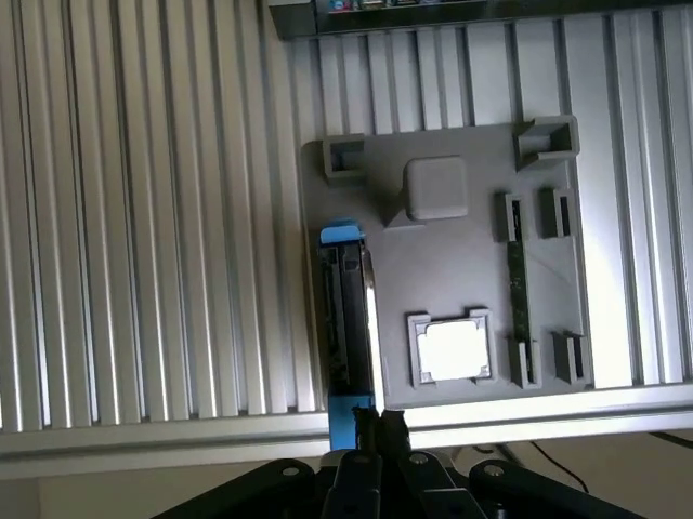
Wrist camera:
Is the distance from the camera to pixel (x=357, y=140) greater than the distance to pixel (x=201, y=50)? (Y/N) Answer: N
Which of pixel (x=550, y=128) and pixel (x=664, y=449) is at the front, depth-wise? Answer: pixel (x=550, y=128)
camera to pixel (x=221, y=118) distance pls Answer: 13.5 inches
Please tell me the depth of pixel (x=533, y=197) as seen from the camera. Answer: 13.0 inches
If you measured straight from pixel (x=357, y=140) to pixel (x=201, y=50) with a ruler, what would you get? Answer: 6.2 inches
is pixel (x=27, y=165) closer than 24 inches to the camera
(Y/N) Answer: Y
